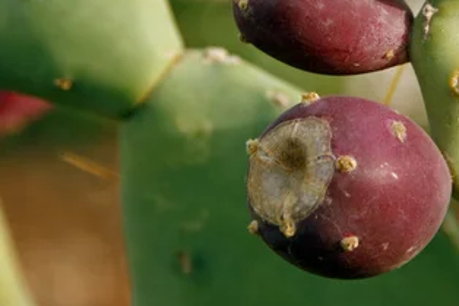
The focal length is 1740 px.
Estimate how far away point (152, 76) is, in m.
0.52
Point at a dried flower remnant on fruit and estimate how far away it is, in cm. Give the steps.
Position in the image: (290, 172)
Edge pixels: (271, 223), (312, 117)
Size in the image = sqrt((312 - 271)^2 + (223 - 117)^2) = 114 px
Actual size ≈ 2.4 cm
Distance = focal length * actual size / size in the image = 1740 * 2.4 / 114 = 36.6 cm
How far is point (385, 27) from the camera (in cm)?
41.8
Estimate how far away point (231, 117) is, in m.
0.51
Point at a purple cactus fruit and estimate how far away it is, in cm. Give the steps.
Position in the image: (347, 188)
Edge pixels: (249, 173), (449, 202)
Size in the image = sqrt((449 - 249)^2 + (202 - 173)^2) = 202 px
Actual size ≈ 4.3 cm
Distance = focal length * actual size / size in the image = 1740 * 4.3 / 202 = 37.0 cm
